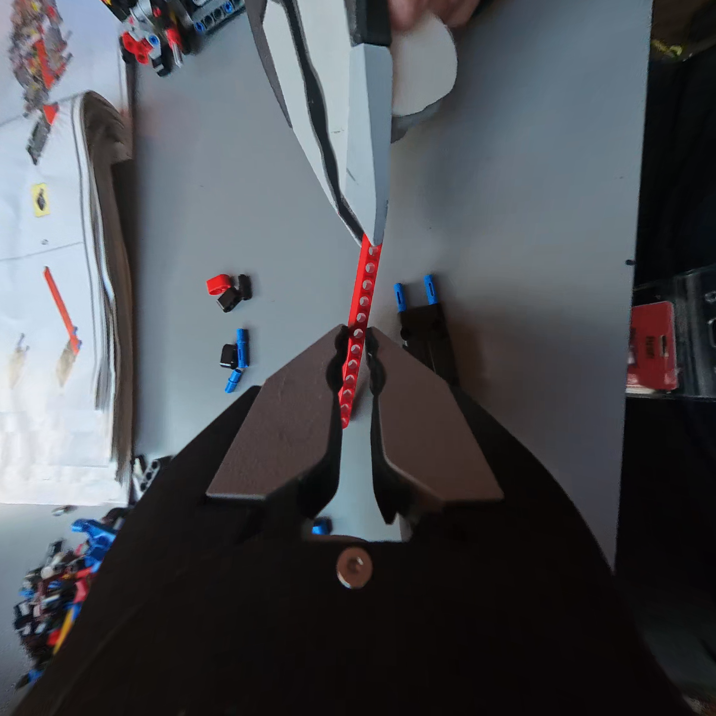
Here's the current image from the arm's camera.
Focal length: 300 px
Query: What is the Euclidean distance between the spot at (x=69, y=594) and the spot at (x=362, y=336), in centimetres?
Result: 26.4 cm
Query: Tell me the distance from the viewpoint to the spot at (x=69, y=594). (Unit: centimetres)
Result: 20.1 cm
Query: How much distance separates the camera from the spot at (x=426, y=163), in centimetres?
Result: 16.7 cm
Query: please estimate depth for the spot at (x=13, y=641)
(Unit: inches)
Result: 8.6 in
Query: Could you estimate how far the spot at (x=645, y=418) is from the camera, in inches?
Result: 6.4 in
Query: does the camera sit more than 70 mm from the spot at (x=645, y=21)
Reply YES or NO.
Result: YES
